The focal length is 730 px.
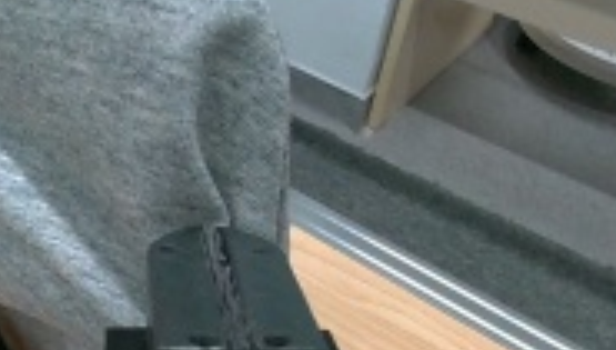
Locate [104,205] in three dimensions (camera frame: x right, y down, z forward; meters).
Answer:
(-0.036, 0.005, 0.127)

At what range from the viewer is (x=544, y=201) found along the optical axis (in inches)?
58.41

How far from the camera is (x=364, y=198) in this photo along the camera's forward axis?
1.417 metres

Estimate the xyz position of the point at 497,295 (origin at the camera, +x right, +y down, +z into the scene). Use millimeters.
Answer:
(305, 202, 1280)

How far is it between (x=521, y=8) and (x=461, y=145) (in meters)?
0.335

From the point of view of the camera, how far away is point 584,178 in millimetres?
1554

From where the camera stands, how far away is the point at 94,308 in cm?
12.3

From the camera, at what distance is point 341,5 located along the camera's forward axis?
1460mm

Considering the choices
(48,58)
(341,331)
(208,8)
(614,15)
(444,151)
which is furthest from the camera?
(444,151)

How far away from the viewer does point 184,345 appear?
0.254 feet

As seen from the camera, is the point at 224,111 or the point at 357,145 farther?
the point at 357,145

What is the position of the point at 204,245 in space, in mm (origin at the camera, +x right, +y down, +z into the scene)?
(-16, 11, 111)

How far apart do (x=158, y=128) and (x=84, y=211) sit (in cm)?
2.9

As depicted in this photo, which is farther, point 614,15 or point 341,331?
point 614,15

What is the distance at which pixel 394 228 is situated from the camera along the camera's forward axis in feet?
4.477

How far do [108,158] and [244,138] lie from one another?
0.024 meters

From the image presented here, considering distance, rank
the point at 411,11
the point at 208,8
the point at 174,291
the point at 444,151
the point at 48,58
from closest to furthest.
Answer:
the point at 174,291 → the point at 208,8 → the point at 48,58 → the point at 411,11 → the point at 444,151

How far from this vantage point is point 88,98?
0.402 feet

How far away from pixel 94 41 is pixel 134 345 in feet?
0.194

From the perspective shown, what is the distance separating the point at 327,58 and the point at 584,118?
57.8 centimetres

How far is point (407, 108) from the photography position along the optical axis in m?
1.666

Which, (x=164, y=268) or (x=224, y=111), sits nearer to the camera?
(x=164, y=268)

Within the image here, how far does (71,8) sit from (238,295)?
2.44 inches
